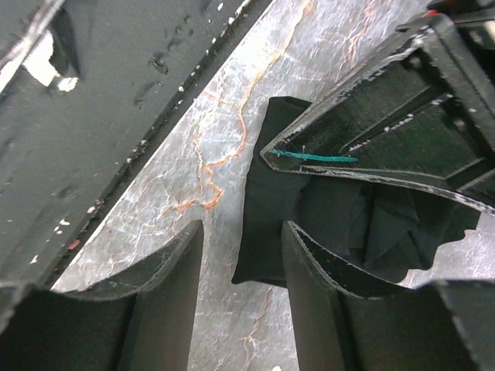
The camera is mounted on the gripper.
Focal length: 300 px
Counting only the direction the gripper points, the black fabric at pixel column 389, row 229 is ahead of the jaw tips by 15 mm.
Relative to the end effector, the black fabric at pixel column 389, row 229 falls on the right.
